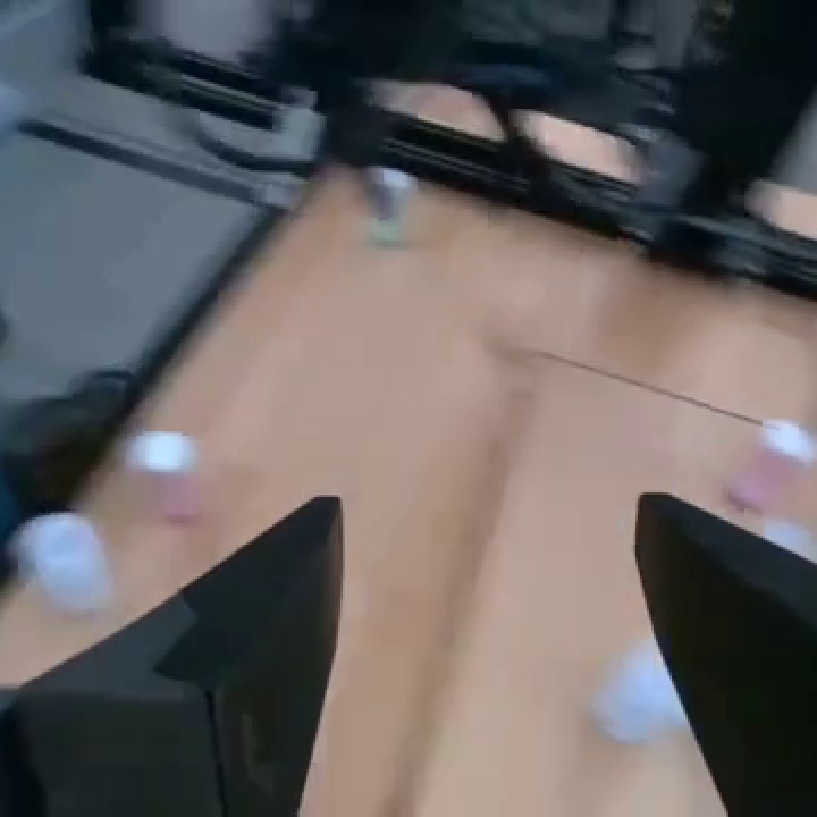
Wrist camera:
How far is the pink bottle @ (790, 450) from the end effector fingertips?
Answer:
36.7 centimetres
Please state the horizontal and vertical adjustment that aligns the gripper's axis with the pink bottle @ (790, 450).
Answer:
right 19.4 centimetres, down 11.5 centimetres
